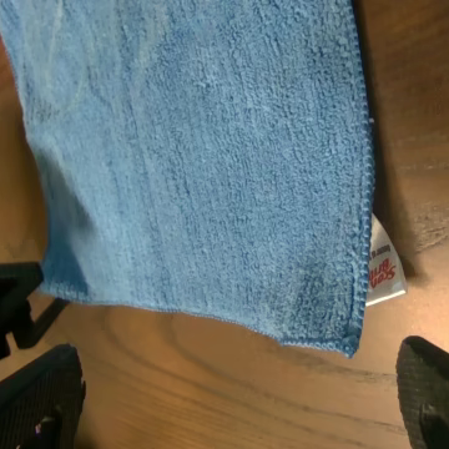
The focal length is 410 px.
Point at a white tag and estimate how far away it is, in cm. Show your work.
Position in the image: (388, 280)
Edge pixels: (369, 260), (400, 262)
Size in pixels = sqrt((400 - 369)^2 + (262 - 260)^2) = 31 px
Real size: about 1.1 cm
Distance from the camera = focal length * real size / size in pixels = 410 * 1.1 / 31 = 14.5 cm
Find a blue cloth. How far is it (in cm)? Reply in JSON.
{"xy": [193, 99], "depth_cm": 19.7}
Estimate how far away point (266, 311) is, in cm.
18.9
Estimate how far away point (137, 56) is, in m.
0.219
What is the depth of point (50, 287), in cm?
34.3
